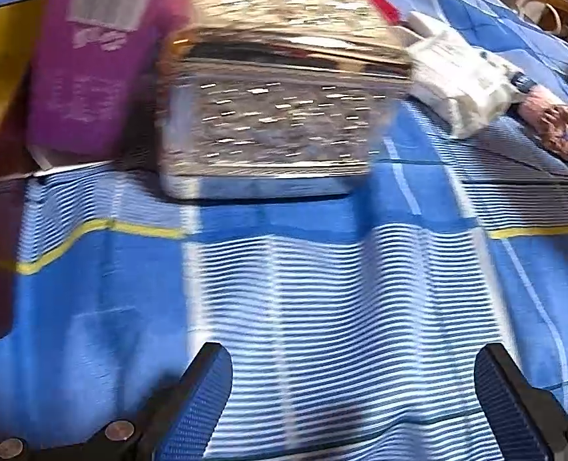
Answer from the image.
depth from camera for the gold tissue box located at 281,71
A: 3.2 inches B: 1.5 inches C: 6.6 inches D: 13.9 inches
C
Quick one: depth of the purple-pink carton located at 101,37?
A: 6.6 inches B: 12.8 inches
A
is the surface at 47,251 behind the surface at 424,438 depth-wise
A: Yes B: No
A
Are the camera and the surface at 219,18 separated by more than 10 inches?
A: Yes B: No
B
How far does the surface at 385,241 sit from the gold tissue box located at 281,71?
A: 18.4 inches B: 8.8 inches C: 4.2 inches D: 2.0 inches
C
